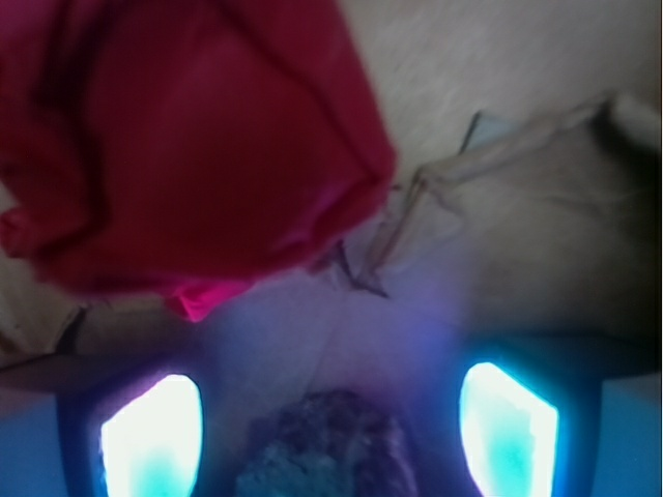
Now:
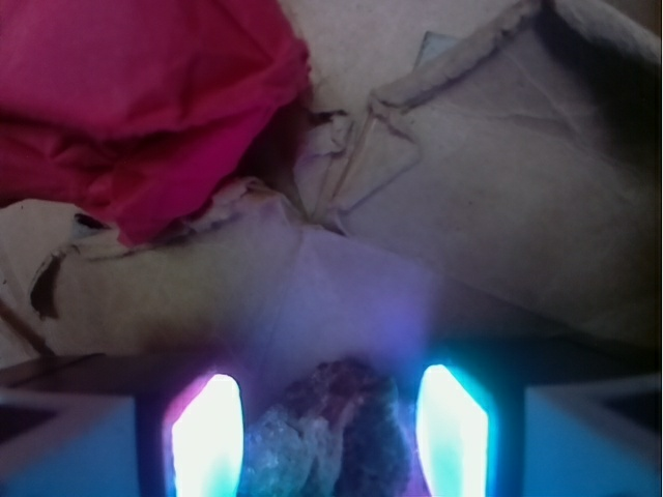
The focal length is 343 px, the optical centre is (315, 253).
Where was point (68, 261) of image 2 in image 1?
[96, 312]
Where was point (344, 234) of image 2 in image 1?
[388, 297]
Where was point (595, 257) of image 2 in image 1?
[609, 320]
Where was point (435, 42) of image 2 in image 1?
[486, 124]
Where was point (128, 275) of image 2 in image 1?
[162, 328]
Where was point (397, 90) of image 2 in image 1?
[450, 169]
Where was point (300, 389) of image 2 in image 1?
on the gripper
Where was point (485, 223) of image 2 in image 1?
[518, 289]
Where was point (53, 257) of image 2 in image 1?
[80, 309]
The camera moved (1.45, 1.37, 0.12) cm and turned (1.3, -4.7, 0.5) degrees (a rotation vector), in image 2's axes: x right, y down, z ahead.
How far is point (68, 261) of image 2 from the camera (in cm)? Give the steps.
Same point in image 1: (96, 312)
Lens distortion: too large to triangulate
Depth by eye ≈ 7.8 cm
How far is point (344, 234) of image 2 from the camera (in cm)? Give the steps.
Same point in image 1: (388, 297)
Lens distortion: small
Without the rotation = (388, 297) rotated by (-1.3, 4.7, -0.5) degrees = (419, 305)
Shift in x = 419 − 344 = 75 px
Pixels from centre = 419 − 315 = 104 px
Depth = (focal length × move right − pixels from centre × move ahead) ÷ shift = (343 × 1.45 − 104 × 0.12) ÷ 75 = (497.35 − 12.48) ÷ 75 = 484.87 ÷ 75 = 6.5 cm
